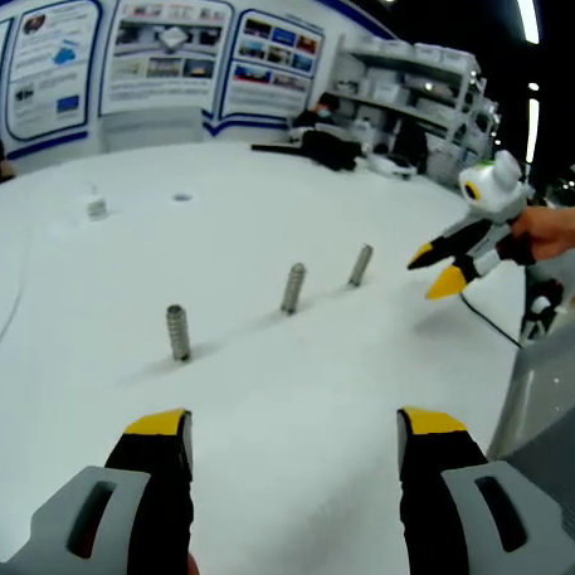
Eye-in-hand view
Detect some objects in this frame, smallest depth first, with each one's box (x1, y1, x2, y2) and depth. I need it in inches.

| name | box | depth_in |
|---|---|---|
| metal spring | [166, 304, 190, 361] | 7.0 |
| metal spring | [281, 263, 306, 315] | 9.9 |
| metal spring | [349, 244, 374, 287] | 13.5 |
| white storage box | [372, 82, 409, 106] | 77.5 |
| small white bottle | [351, 117, 377, 155] | 87.7 |

